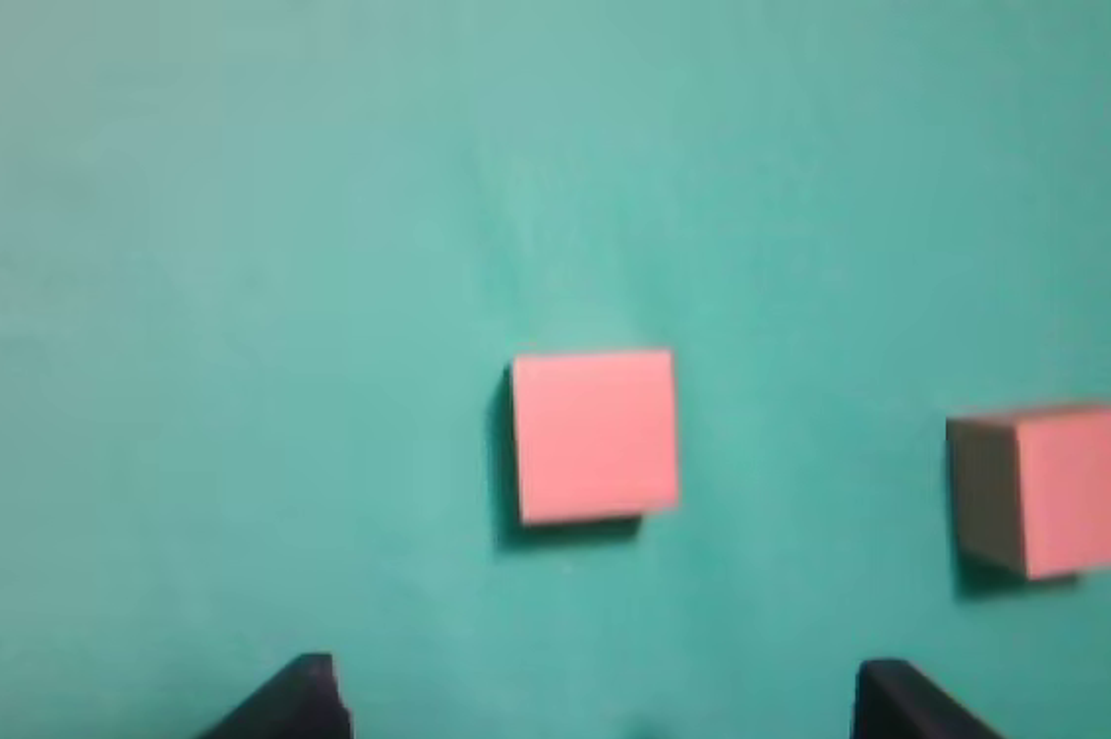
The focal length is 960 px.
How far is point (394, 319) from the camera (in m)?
0.202
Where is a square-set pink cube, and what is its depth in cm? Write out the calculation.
Position in the image: (592, 413)
Edges: (591, 355), (600, 518)
Apparent size = √((600 − 591)² + (518 − 355)²) = 163 px
True size ≈ 3.1 cm
Distance = focal length × true size / apparent size = 960 × 3.1 / 163 = 18.3 cm
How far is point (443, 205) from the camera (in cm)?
20.2
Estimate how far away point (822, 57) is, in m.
0.209
